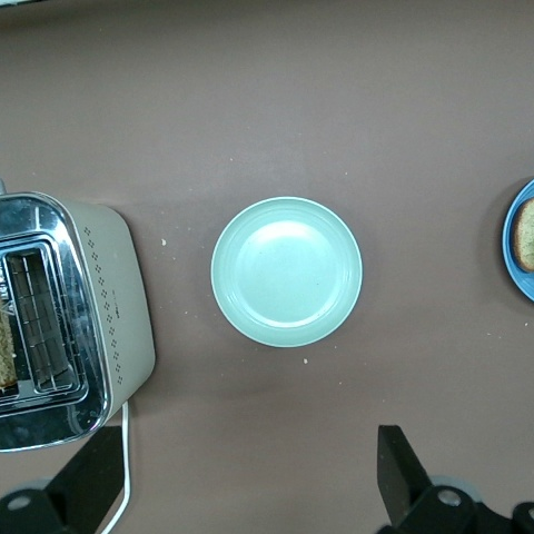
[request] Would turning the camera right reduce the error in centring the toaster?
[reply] no
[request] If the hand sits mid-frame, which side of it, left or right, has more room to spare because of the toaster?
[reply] right
